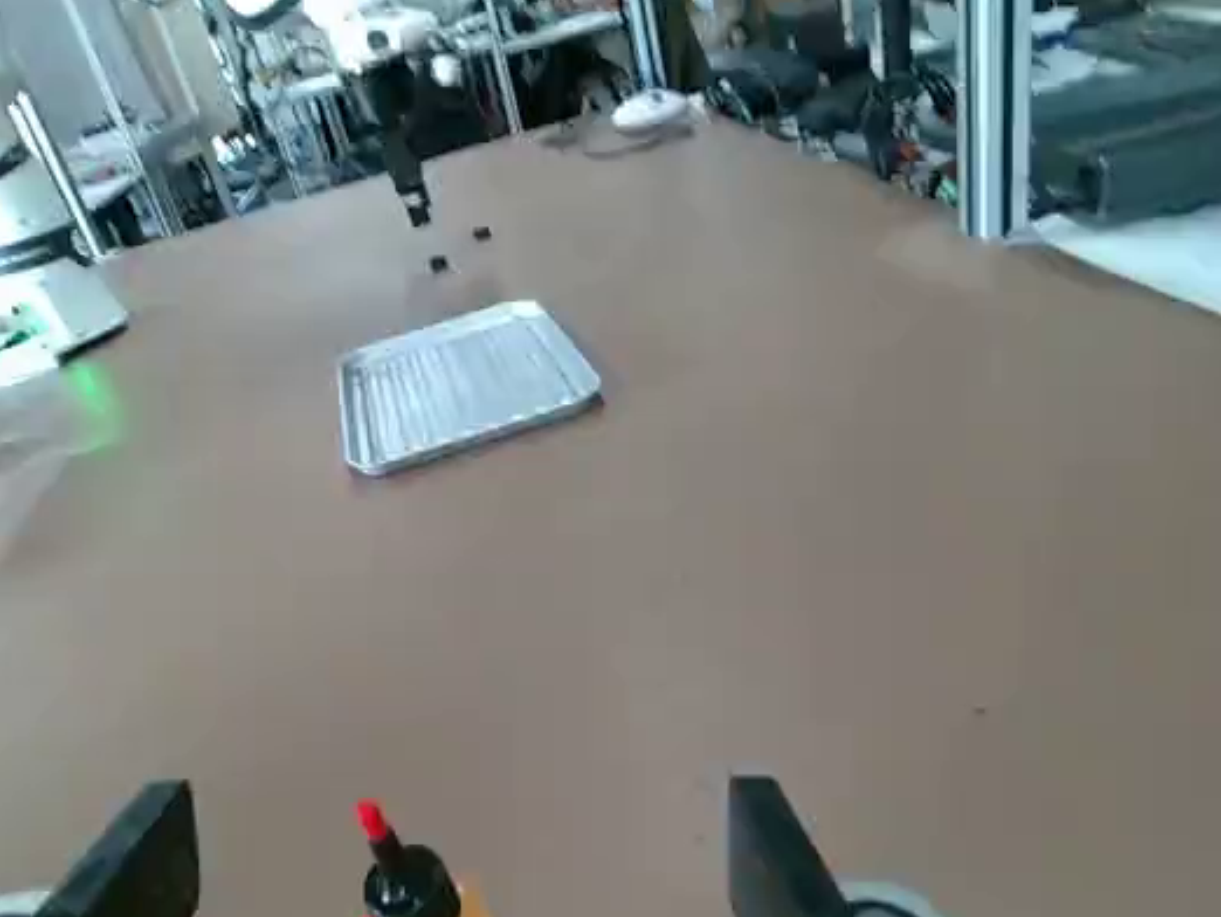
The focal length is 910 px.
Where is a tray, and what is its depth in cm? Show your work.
Pixel: (494, 373)
Opposite edges: (343, 420), (573, 348)
Size in pixels = √((573 − 343)² + (420 − 348)²) = 241 px
Actual size ≈ 19.9 cm
Distance = focal length × actual size / size in pixels = 910 × 19.9 / 241 = 75.1 cm
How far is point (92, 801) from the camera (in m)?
0.438
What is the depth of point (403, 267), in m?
1.146
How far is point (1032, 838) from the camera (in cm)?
31.0
